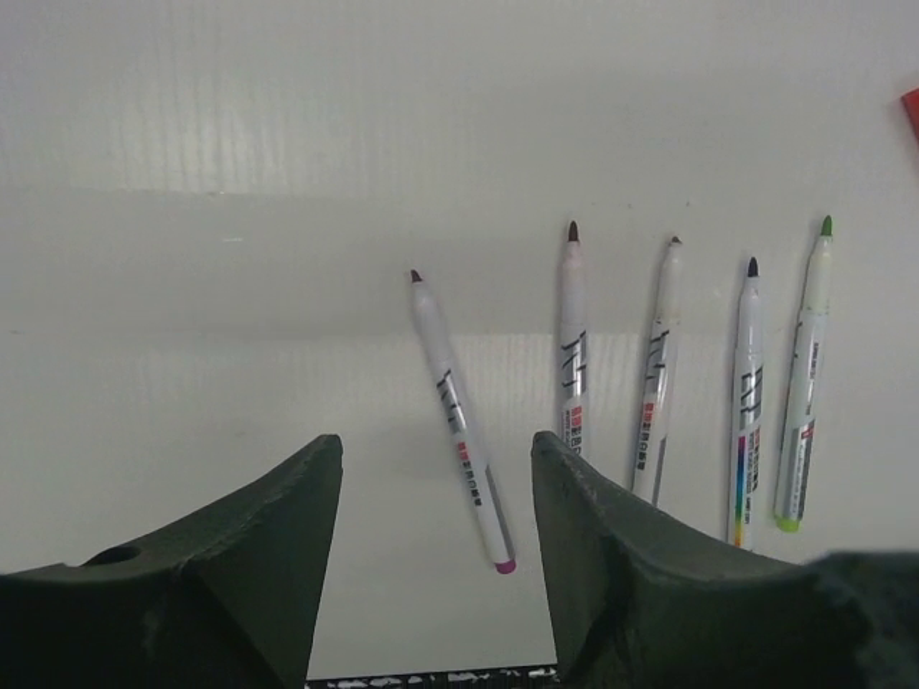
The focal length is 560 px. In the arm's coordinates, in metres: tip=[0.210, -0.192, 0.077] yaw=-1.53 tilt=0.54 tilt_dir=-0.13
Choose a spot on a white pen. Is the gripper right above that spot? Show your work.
White pen: pixel (428, 322)
Where the gripper would land: (425, 366)
Error right in the image ≈ 0.002 m
Error up in the image ≈ 0.018 m
Image right, in the arm's axes = (cos(yaw), sin(yaw)) = (cos(-1.53), sin(-1.53)) = (0.041, -0.999)
Image up, in the arm's axes = (-sin(yaw), cos(yaw)) = (0.999, 0.041)
Move = error right · image right + error up · image up = 0.002 · (0.041, -0.999) + 0.018 · (0.999, 0.041) = (0.018, -0.001) m
Goal = tip + move = (0.210, -0.192) + (0.018, -0.001) = (0.228, -0.193) m
Distance to move = √(0.018² + (-0.001)²) = 0.018 m
Lined up (within 0.02 m)? 0.018 < 0.02, so yes
